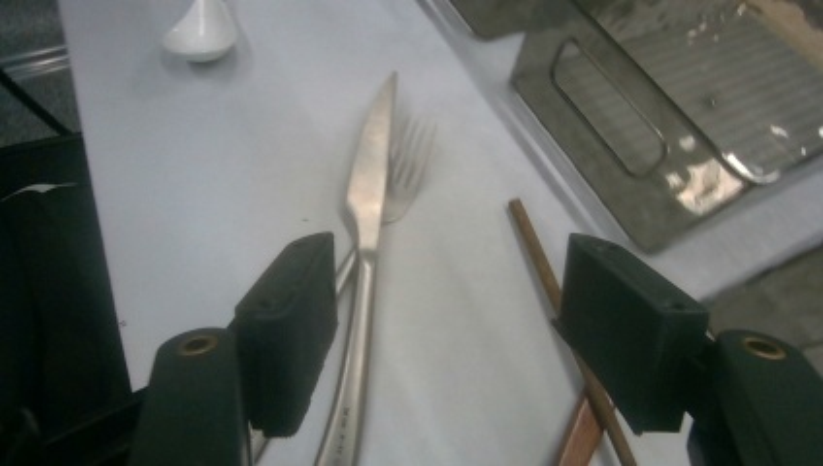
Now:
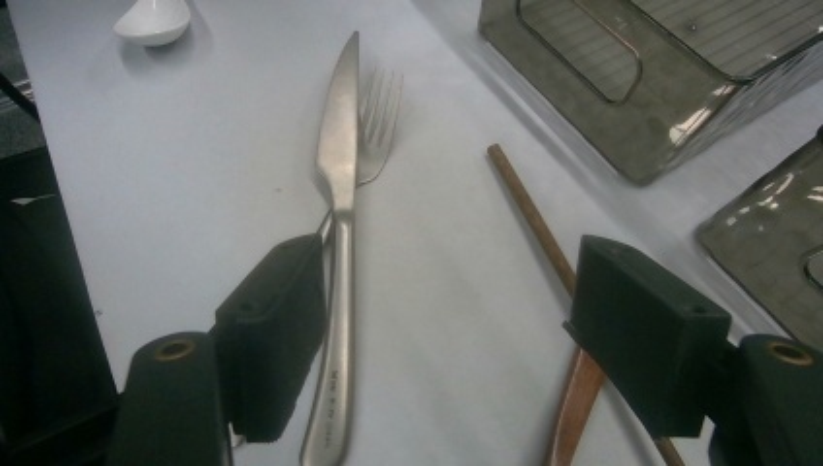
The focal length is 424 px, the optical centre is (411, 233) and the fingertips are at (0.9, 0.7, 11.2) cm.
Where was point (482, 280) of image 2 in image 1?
[492, 332]
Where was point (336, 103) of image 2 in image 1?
[369, 142]
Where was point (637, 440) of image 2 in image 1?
out of view
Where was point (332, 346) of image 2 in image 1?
[346, 383]
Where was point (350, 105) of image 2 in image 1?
[382, 145]
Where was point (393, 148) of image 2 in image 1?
[419, 190]
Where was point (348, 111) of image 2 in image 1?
[380, 150]
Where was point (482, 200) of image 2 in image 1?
[499, 253]
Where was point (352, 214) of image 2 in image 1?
[375, 254]
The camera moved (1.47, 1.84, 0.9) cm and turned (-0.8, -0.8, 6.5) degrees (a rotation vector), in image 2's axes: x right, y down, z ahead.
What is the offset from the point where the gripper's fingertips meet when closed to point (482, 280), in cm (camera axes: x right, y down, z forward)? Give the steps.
Same point in image 1: (492, 332)
Lens distortion: small
Corrected for the turn = (492, 332) rotated by (0.8, 0.8, -6.5) degrees = (508, 316)
Parallax in y = 316 - 280 = 36 px
Pixels from centre = 316 - 233 = 83 px
Depth = (focal length × move down - pixels from centre × move ahead) / parallax = (424 × 1.84 - 83 × 0.9) / 36 = (780.16 - 74.7) / 36 = 705.46 / 36 = 19.6 cm
Right of the camera = (x - centre x) × depth / focal length = (482 - 411) × 19.6 / 424 = 3.3 cm
Down from the camera = (y - centre y) × depth / focal length = (280 - 233) × 19.6 / 424 = 2.2 cm
From the fingertips = (right, down, depth) - fingertips = (3.3, 2.2, 19.6) - (0.9, 0.7, 11.2) = (2.4, 1.5, 8.4) cm
Between the fingers? no
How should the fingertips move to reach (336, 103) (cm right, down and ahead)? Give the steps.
Same point in image 1: (369, 142)
Lens distortion: small
Corrected for the turn = (369, 142) rotated by (0.8, 0.8, -6.5) degrees = (364, 141)
Parallax in y = 141 - 103 = 38 px
Pixels from centre = 141 - 233 = -92 px
Depth = (focal length × move down - pixels from centre × move ahead) / parallax = (424 × 1.84 - (-92) × 0.9) / 38 = (780.16 - (-82.8)) / 38 = 862.96 / 38 = 22.7 cm
Right of the camera = (x - centre x) × depth / focal length = (336 - 411) × 22.7 / 424 = -4.0 cm
Down from the camera = (y - centre y) × depth / focal length = (103 - 233) × 22.7 / 424 = -7.0 cm
From the fingertips = (right, down, depth) - fingertips = (-4.0, -7.0, 22.7) - (0.9, 0.7, 11.2) = (-4.9, -7.7, 11.5) cm
Between the fingers? no
